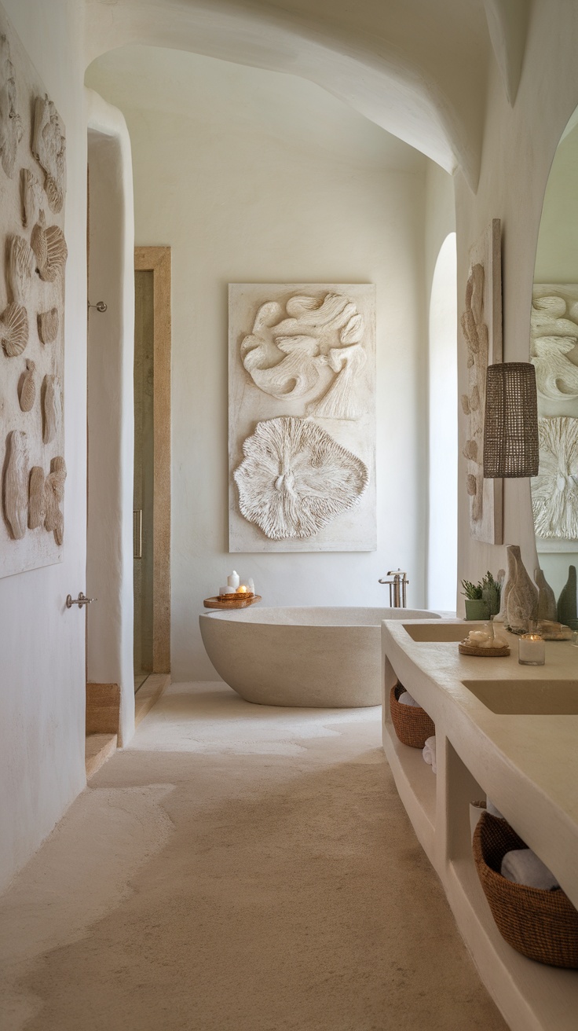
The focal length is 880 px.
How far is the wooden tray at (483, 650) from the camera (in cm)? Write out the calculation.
Edge pixels: (458, 649), (510, 651)
Real span ≈ 14.7 cm
Apparent span = sqrt((510 - 458)^2 + (651 - 649)^2) = 52 px
Distance from the camera = focal length * real span / apparent span = 880 * 14.7 / 52 = 248.8 cm
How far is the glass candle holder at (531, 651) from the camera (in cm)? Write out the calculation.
Edge pixels: (531, 633), (531, 665)
Real span ≈ 8.2 cm
Apparent span = 665 - 633 = 32 px
Distance from the camera = focal length * real span / apparent span = 880 * 8.2 / 32 = 225.5 cm
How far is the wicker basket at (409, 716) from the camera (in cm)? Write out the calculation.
Edge pixels: (391, 688), (433, 736)
Real span ≈ 21.5 cm
Apparent span = sqrt((433 - 391)^2 + (736 - 688)^2) = 64 px
Distance from the camera = focal length * real span / apparent span = 880 * 21.5 / 64 = 295.6 cm
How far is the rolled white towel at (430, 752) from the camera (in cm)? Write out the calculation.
Edge pixels: (433, 736), (434, 774)
Real span ≈ 11.6 cm
Apparent span = sqrt((434 - 433)^2 + (774 - 736)^2) = 38 px
Distance from the camera = focal length * real span / apparent span = 880 * 11.6 / 38 = 268.6 cm
